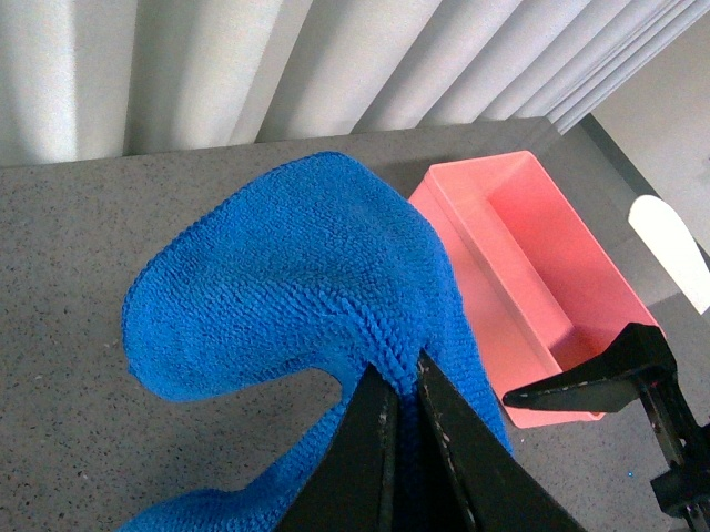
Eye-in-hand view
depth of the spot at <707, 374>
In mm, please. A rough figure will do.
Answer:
769
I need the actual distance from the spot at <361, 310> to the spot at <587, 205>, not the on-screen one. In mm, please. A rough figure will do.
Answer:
948
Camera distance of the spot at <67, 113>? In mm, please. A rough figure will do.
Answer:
374
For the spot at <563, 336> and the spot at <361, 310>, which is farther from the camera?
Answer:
spot at <563, 336>
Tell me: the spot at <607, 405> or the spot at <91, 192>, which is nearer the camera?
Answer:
spot at <607, 405>
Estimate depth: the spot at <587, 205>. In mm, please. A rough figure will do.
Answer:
901
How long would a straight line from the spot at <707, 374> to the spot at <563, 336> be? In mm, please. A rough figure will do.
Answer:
374
